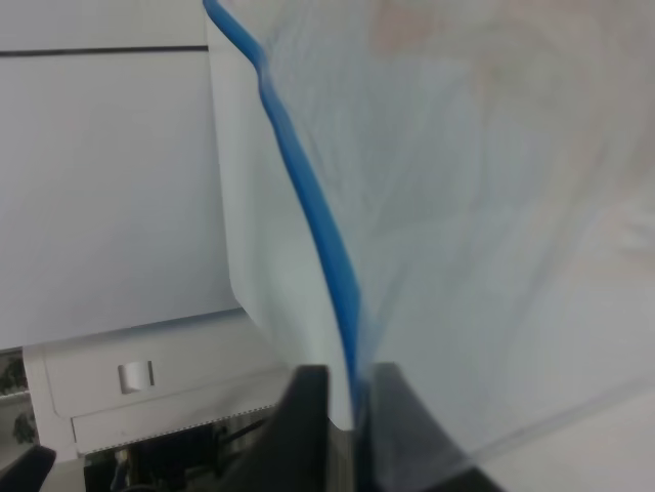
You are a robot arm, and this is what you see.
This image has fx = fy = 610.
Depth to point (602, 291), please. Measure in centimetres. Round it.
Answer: Depth: 26 centimetres.
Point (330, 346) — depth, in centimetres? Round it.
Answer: About 56 centimetres from the camera.
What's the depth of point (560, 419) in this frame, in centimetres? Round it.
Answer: Maybe 29 centimetres.
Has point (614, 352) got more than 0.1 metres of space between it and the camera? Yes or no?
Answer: yes
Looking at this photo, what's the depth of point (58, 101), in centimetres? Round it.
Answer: It's about 72 centimetres away.
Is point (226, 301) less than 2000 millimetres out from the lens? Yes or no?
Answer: yes
